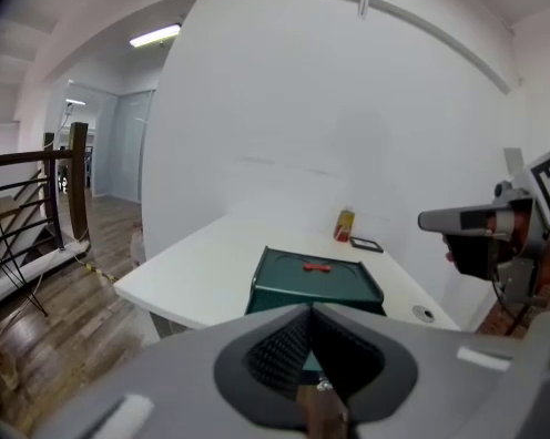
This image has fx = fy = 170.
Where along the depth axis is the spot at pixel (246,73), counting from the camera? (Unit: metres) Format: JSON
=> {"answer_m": 0.667}
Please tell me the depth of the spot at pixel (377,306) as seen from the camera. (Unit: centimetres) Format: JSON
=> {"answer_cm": 24.8}
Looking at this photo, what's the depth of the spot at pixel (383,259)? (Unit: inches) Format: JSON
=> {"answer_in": 23.1}
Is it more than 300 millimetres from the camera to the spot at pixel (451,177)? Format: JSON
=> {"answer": true}
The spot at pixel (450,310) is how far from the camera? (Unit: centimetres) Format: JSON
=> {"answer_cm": 76.1}
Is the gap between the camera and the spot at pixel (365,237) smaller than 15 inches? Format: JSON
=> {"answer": false}
